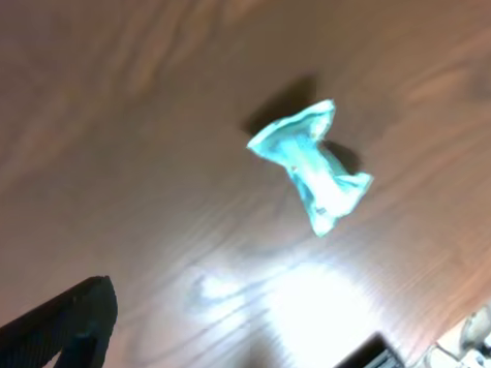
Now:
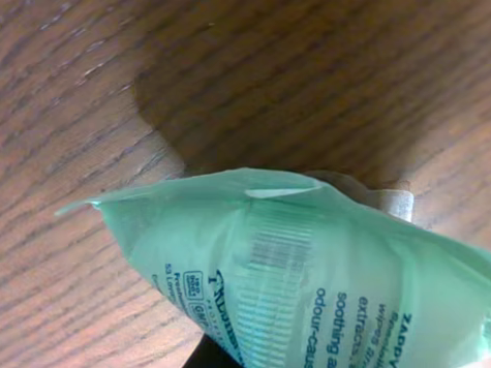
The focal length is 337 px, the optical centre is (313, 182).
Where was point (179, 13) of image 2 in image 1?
[242, 96]
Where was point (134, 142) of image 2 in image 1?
[233, 125]
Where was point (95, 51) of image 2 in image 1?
[225, 106]
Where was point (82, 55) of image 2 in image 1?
[222, 107]
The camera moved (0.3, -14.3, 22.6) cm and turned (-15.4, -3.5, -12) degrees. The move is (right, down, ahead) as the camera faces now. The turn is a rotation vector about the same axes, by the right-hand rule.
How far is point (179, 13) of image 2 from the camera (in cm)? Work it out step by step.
In image 1: (242, 96)
Lens distortion: small
Without the rotation = (242, 96) rotated by (15.4, 3.5, 12) degrees = (288, -21)
Disparity in x = 288 - 179 = 109 px
Pixels from centre = 288 - 313 = -25 px
Depth = (focal length × move right - pixels from centre × move ahead) / disparity = (337 × 0.3 - (-25) × 22.6) / 109 = (101.1 - (-565)) / 109 = 666.1 / 109 = 6.1 cm
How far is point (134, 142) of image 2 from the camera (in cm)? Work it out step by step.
In image 1: (233, 125)
Lens distortion: small
Without the rotation = (233, 125) rotated by (15.4, 3.5, 12) degrees = (273, 12)
Disparity in x = 273 - 134 = 139 px
Pixels from centre = 273 - 313 = -40 px
Depth = (focal length × move right - pixels from centre × move ahead) / disparity = (337 × 0.3 - (-40) × 22.6) / 139 = (101.1 - (-904)) / 139 = 1005.1 / 139 = 7.2 cm
